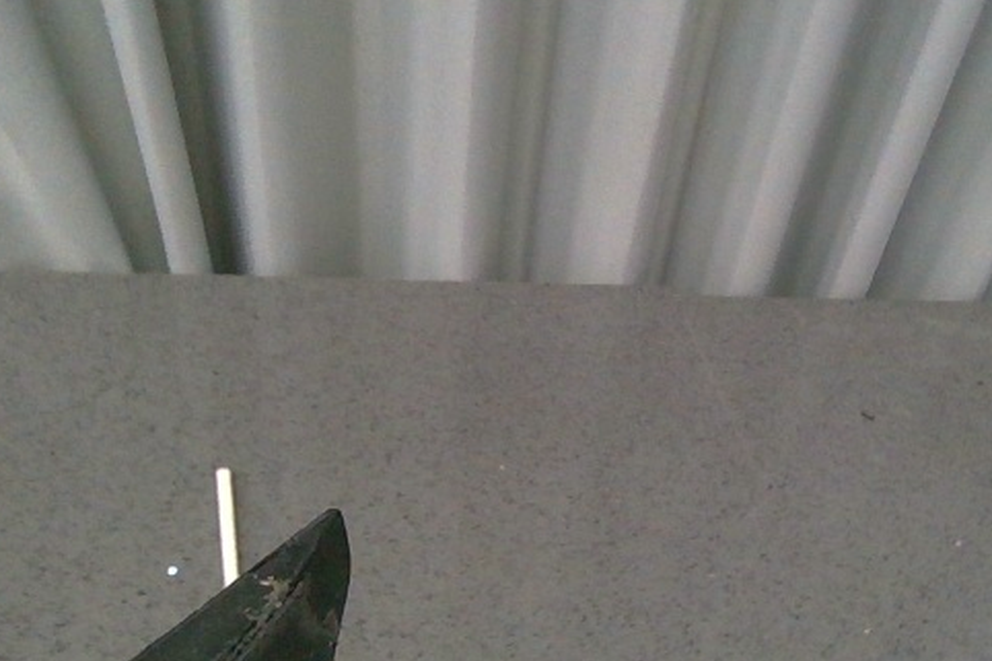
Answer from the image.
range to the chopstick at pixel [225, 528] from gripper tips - 15.2 inches.
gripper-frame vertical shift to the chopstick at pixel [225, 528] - Down by 8.7 inches.
